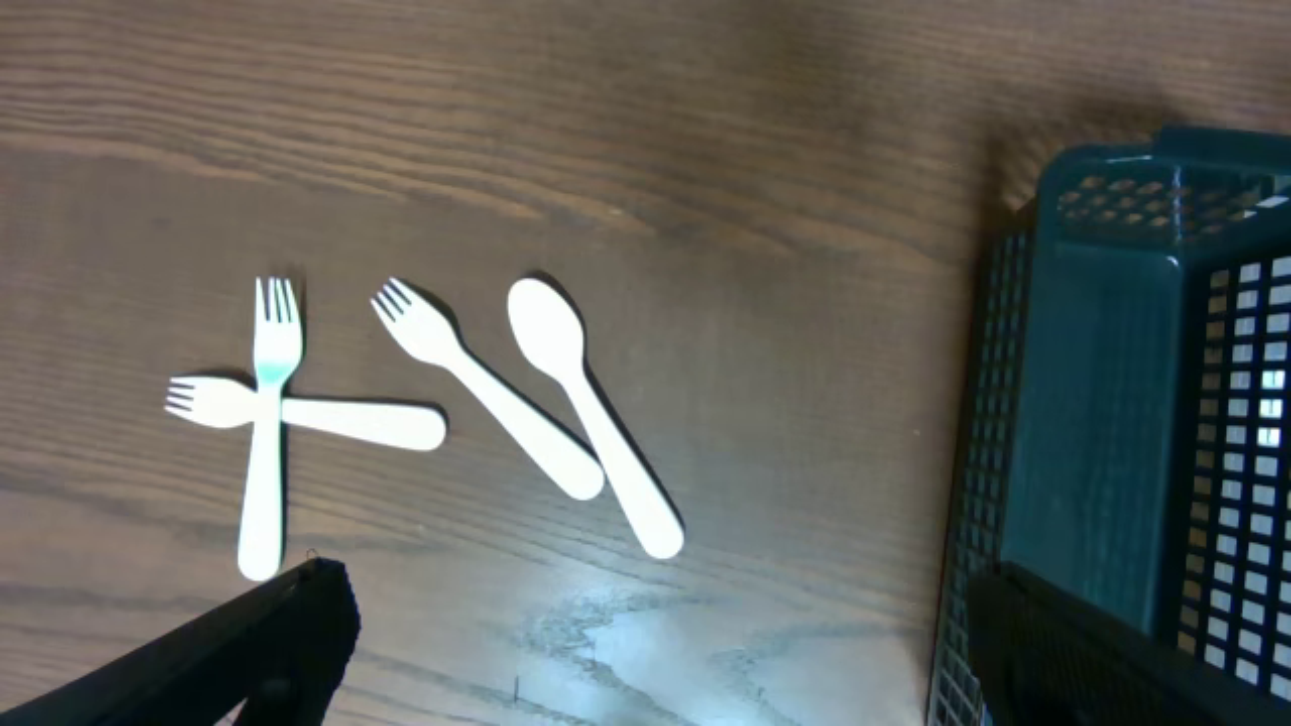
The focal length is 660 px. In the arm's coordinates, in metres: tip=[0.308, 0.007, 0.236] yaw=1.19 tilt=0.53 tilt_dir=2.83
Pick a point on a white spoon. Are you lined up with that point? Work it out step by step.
White spoon: at (545, 321)
Where the gripper would land: (667, 464)
Offset right in the image ≈ -0.064 m
Offset up in the image ≈ 0.074 m
Image right, in the arm's axes = (cos(yaw), sin(yaw)) = (cos(1.19), sin(1.19)) = (0.372, 0.928)
Image up, in the arm's axes = (-sin(yaw), cos(yaw)) = (-0.928, 0.372)
Move = offset right × image right + offset up × image up = -0.064 × (0.372, 0.928) + 0.074 × (-0.928, 0.372) = (-0.092, -0.032) m
New position = tip + move = (0.308, 0.007) + (-0.092, -0.032) = (0.216, -0.025) m
Distance to move = √((-0.092)² + (-0.032)²) = 0.097 m
Lined up (within 0.02 m)? 0.097 ≥ 0.02, so no
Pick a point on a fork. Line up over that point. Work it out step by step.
Fork: at (424, 331)
Where the gripper would land: (667, 464)
Offset right in the image ≈ -0.130 m
Offset up in the image ≈ 0.069 m
Image right, in the arm's axes = (cos(yaw), sin(yaw)) = (cos(1.19), sin(1.19)) = (0.372, 0.928)
Image up, in the arm's axes = (-sin(yaw), cos(yaw)) = (-0.928, 0.372)
Move = offset right × image right + offset up × image up = -0.130 × (0.372, 0.928) + 0.069 × (-0.928, 0.372) = (-0.112, -0.095) m
New position = tip + move = (0.308, 0.007) + (-0.112, -0.095) = (0.196, -0.088) m
Distance to move = √((-0.112)² + (-0.095)²) = 0.147 m
Lined up before moving (within 0.02 m)? 0.147 ≥ 0.02, so no
